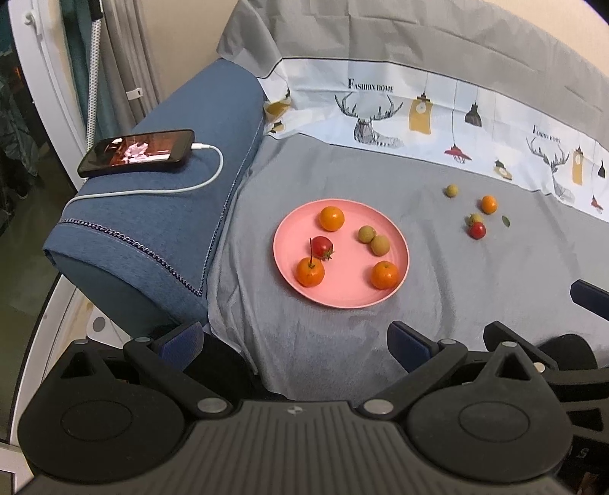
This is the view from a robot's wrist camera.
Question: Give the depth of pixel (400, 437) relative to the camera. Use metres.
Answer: 0.048 metres

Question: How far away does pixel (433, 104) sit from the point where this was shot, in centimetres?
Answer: 63.2 centimetres

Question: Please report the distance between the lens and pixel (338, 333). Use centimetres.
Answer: 35.0 centimetres

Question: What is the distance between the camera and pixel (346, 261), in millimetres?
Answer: 414 millimetres

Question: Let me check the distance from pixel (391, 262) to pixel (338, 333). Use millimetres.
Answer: 138 millimetres

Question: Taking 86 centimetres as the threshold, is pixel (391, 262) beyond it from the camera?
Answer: no

